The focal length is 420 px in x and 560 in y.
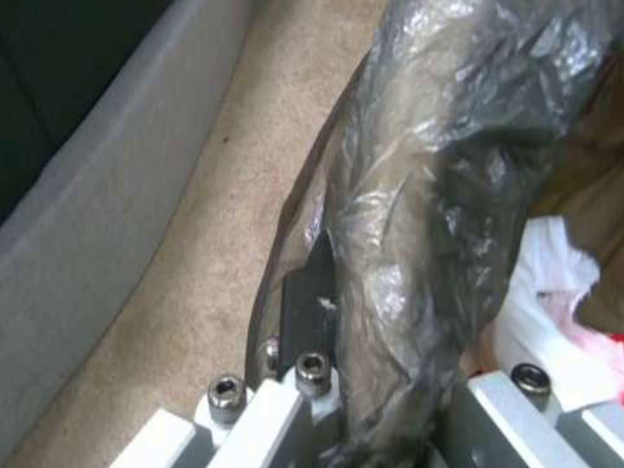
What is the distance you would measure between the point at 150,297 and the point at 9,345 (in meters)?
0.195

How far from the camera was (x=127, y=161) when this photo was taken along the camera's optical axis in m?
0.551

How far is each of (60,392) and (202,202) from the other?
301 millimetres

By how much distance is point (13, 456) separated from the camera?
0.487m

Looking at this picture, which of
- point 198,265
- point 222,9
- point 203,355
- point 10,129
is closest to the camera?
point 10,129

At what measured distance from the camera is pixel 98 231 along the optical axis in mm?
518

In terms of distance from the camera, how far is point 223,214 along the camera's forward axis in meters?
0.687

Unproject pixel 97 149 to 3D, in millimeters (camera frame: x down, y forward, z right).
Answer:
(-75, 497, -255)

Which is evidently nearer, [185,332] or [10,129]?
[10,129]

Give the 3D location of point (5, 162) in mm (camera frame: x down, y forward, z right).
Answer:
(-53, 403, -301)

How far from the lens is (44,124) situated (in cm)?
44.4

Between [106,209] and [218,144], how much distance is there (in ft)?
0.947

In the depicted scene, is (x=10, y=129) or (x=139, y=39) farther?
(x=139, y=39)

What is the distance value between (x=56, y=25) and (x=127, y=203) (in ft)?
0.601

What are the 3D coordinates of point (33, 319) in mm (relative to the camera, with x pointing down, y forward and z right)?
(71, 454, -311)

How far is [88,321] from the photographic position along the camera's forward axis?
1.750 feet

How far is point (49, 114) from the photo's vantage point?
1.468 feet

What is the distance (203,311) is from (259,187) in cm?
19.9

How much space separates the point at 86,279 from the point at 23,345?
0.090 metres

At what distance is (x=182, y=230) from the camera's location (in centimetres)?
67.4

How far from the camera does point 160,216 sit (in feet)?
2.122

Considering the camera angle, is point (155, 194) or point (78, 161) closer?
point (78, 161)

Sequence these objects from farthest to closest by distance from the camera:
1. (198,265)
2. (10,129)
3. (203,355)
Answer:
(198,265)
(203,355)
(10,129)
